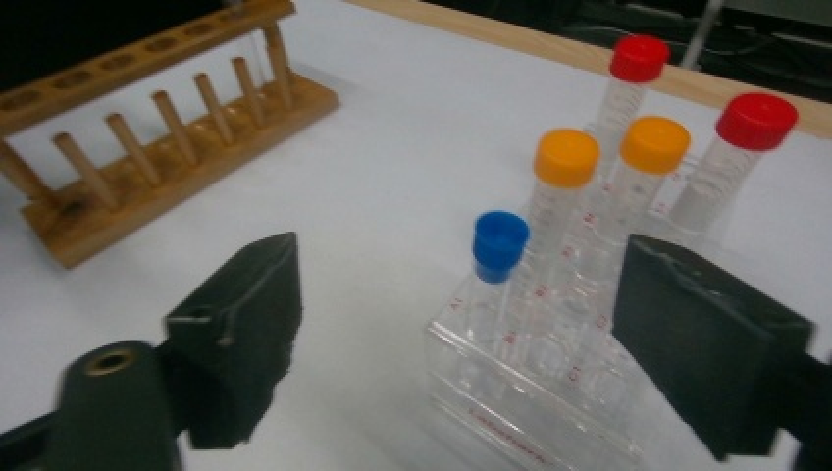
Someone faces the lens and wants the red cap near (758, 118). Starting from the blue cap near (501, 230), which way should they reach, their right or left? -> Left.
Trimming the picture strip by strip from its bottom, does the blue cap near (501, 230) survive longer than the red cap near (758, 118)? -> No.
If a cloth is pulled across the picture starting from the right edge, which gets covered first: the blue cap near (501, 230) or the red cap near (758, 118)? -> The red cap.
